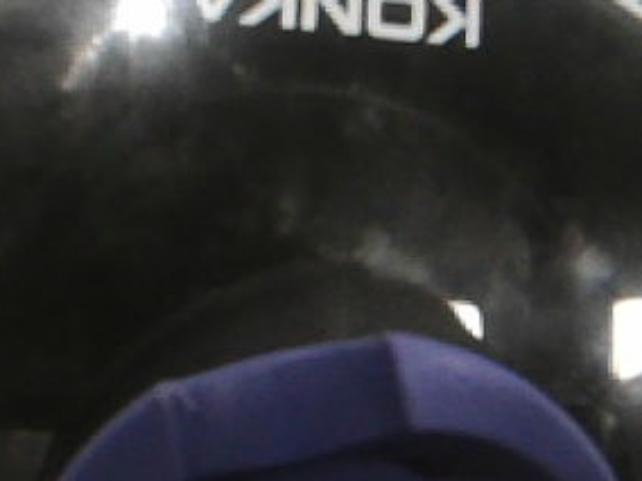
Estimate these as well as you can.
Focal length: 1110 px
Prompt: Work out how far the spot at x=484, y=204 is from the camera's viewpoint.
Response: 16.1cm

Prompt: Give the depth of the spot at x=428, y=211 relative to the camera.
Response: 15.9cm

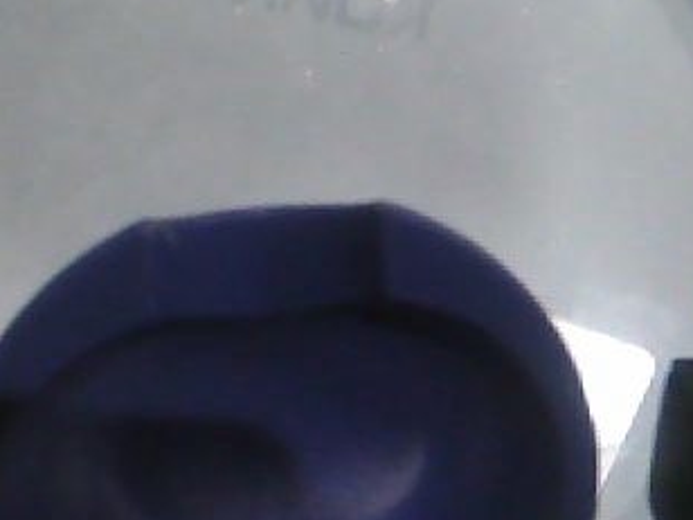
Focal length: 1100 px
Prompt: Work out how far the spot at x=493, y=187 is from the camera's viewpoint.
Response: 16.3cm

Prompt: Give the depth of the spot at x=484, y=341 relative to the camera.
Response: 10.8cm

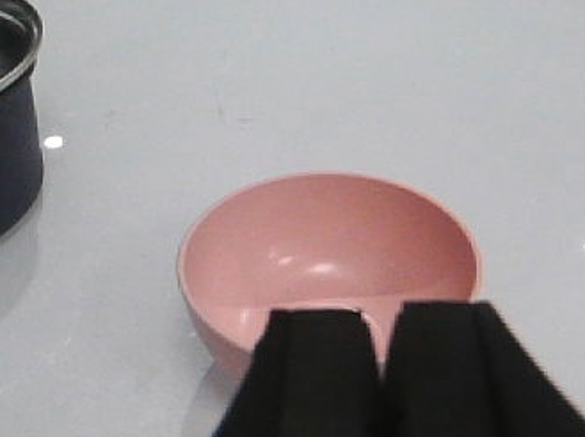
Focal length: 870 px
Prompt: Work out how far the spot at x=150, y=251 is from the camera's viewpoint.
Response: 49.0cm

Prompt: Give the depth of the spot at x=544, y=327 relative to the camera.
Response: 44.2cm

